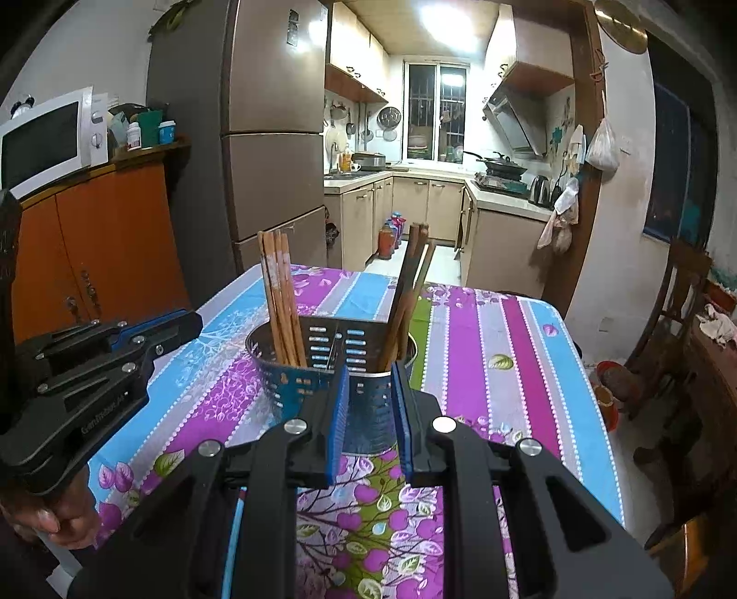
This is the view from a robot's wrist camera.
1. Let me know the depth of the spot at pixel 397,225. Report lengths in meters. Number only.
2.825
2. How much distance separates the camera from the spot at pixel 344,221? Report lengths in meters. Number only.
1.766
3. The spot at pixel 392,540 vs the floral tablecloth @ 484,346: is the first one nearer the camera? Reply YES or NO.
YES
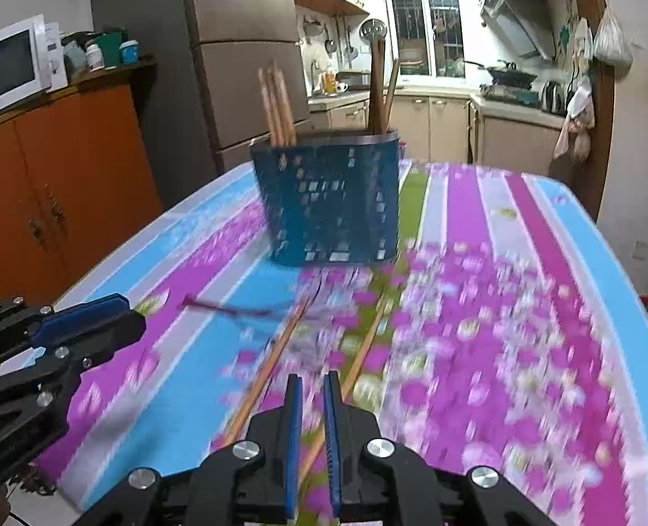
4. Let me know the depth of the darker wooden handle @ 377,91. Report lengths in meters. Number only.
0.310
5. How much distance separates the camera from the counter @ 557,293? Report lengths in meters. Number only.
0.296
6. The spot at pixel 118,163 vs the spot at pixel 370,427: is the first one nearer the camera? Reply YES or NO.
NO
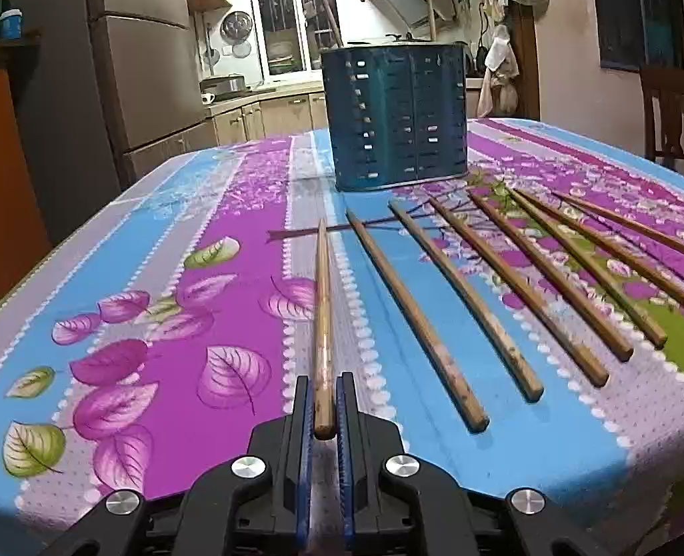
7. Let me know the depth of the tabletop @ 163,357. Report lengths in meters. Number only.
0.194
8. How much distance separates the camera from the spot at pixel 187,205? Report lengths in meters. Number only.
0.431
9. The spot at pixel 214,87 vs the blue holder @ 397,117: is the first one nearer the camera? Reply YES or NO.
NO
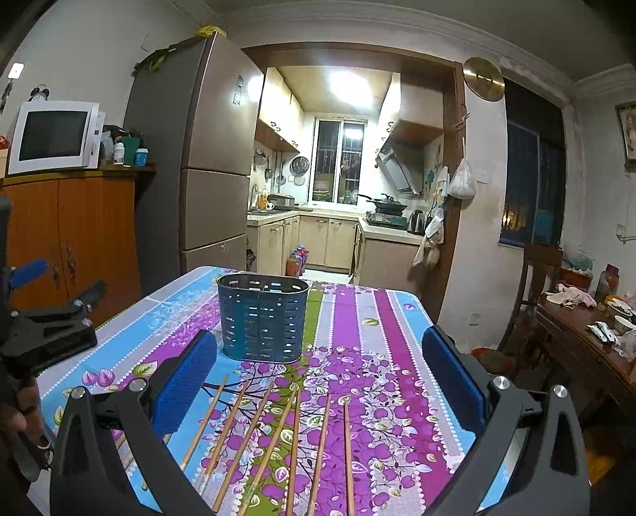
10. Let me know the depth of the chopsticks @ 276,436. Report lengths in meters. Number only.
0.255
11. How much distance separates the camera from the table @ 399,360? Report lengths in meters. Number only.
0.443
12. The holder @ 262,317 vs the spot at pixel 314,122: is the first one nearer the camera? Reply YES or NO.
YES
